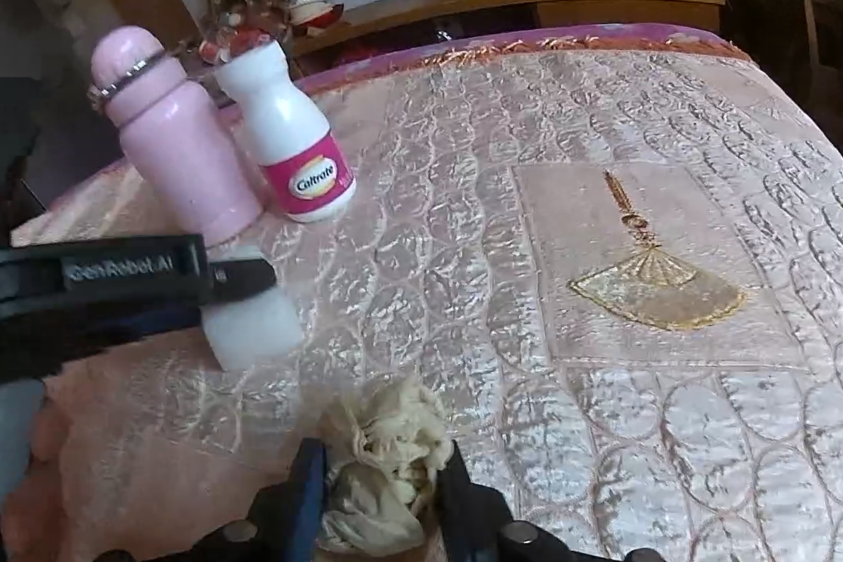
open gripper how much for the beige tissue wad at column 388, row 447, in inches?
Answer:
1.2in.
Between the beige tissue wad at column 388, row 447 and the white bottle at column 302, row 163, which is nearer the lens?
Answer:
The beige tissue wad.
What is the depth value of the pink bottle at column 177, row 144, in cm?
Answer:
22.5cm.
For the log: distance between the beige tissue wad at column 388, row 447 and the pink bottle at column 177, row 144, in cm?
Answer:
22.4cm.
